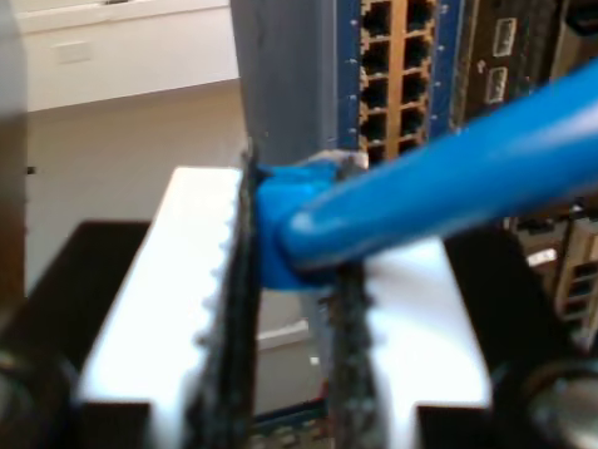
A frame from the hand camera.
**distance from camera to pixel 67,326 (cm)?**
7.7 cm

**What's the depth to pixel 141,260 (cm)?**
8.8 cm

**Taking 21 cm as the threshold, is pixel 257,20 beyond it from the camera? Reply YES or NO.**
YES

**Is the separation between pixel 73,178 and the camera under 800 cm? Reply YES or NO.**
YES

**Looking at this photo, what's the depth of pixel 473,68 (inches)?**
10.2 in

